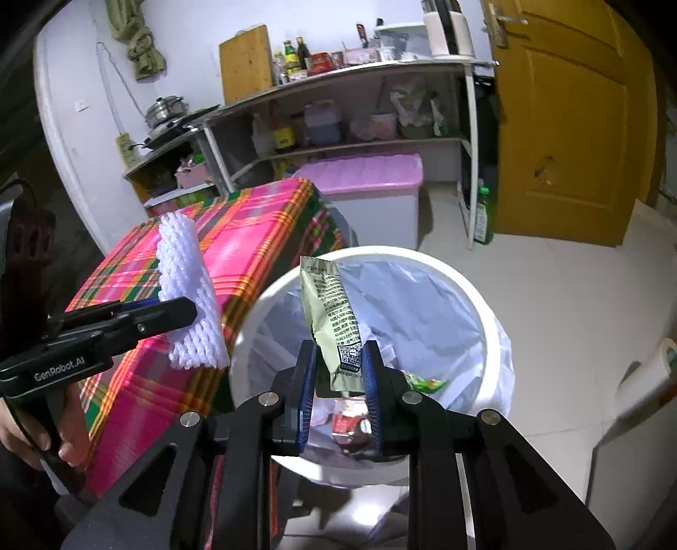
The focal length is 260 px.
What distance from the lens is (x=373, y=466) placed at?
0.149 meters

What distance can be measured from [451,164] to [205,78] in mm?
1509

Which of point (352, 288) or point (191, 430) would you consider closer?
point (191, 430)

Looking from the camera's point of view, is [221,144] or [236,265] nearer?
[236,265]

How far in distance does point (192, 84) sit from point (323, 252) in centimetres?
158.7

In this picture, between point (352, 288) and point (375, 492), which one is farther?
point (375, 492)

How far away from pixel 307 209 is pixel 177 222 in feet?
0.968

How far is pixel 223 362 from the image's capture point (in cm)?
15.2

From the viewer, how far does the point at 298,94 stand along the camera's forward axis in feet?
3.301

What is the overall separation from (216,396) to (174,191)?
1.387 metres

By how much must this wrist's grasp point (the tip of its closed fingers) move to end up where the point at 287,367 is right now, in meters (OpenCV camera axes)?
(-0.059, 0.060, 0.163)

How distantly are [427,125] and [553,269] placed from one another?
0.791 meters

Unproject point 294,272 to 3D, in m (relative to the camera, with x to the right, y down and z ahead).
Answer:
(-0.049, -0.013, 0.298)

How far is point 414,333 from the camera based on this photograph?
0.315 m

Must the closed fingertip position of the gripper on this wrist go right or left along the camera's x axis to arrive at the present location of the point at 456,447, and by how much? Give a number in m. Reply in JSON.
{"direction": "right", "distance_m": 0.036}

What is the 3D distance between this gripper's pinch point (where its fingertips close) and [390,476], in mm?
98

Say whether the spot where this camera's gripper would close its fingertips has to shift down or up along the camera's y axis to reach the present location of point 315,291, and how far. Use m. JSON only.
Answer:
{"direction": "up", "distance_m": 0.033}

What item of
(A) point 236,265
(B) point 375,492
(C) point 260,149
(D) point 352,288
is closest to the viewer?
(A) point 236,265

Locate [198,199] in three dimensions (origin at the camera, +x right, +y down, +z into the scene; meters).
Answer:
(-0.738, -0.453, 1.200)

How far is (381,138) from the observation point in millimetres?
1001

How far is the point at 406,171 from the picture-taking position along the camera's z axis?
0.852 m

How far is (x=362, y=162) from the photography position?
1.002 meters

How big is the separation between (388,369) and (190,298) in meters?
0.128

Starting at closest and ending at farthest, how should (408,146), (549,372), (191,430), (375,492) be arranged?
1. (191,430)
2. (375,492)
3. (549,372)
4. (408,146)

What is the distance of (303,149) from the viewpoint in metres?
1.129

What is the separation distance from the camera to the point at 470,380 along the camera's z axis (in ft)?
0.624

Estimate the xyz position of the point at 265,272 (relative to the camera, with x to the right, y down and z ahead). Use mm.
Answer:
(-85, -14, 301)
